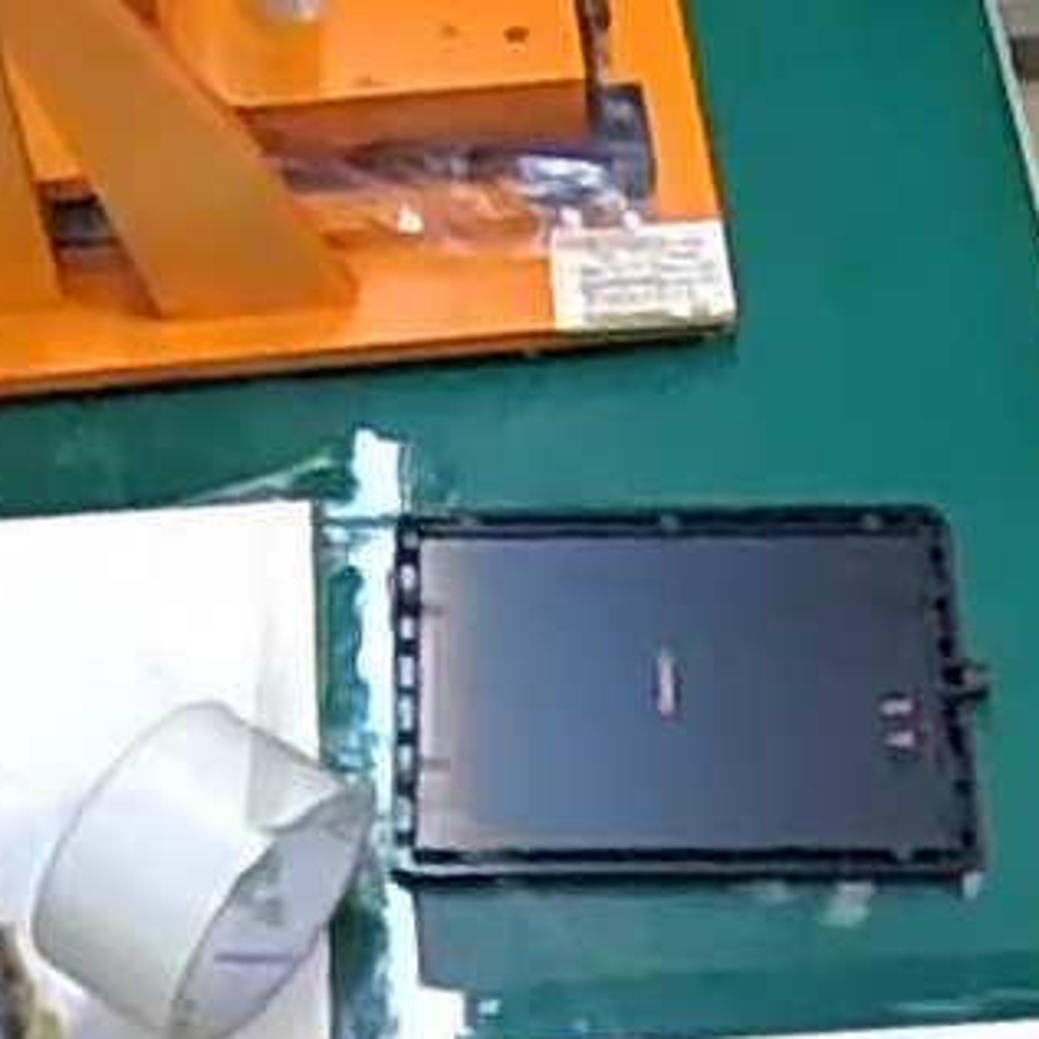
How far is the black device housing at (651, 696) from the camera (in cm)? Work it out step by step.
Edges: (394, 693), (986, 693)
Actual size ≈ 17.1 cm
Apparent size = 986 − 394 = 592 px
Focal length ≈ 2270 px
Distance = focal length × actual size ÷ apparent size = 2270 × 17.1 ÷ 592 = 65.6 cm
